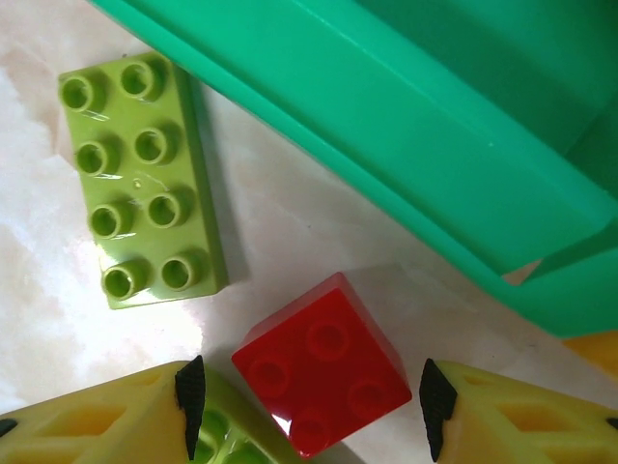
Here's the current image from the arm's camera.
Input: If I'm looking through this camera, how far away is the spot at pixel (328, 404)? Report lengths in inches.
Output: The spot at pixel (328, 404) lies at roughly 3.4 inches from the camera.
Input: Find the distance between the small red brick seen at (323, 362) and the camera. Report lengths in inches.
Output: The depth of the small red brick seen at (323, 362) is 3.4 inches.
Input: Does the gap between the lens and the green bin seen at (406, 116) exceed 6 inches? Return a boolean.
Output: False
Input: What's the camera depth reading for the spot at pixel (39, 287)? Report lengths in inches.
Output: The spot at pixel (39, 287) is at a depth of 4.5 inches.
Input: how far the green bin seen at (406, 116) from the spot at pixel (308, 301)
Report lengths in inches.
Output: The estimated distance from the spot at pixel (308, 301) to the green bin seen at (406, 116) is 1.9 inches.
Input: So how far away from us is the spot at pixel (580, 369) in this picture? Report lengths in inches.
Output: The spot at pixel (580, 369) is at a depth of 4.0 inches.
Input: I'm trying to figure out how much farther back the spot at pixel (59, 121) is than the spot at pixel (498, 129). Any idea? Report lengths in inches.
Output: Depth-wise, the spot at pixel (59, 121) exceeds the spot at pixel (498, 129) by 2.2 inches.
Input: Estimate how far from the lens the spot at pixel (300, 162) is. Report lengths in inches.
Output: The estimated depth of the spot at pixel (300, 162) from the camera is 4.1 inches.
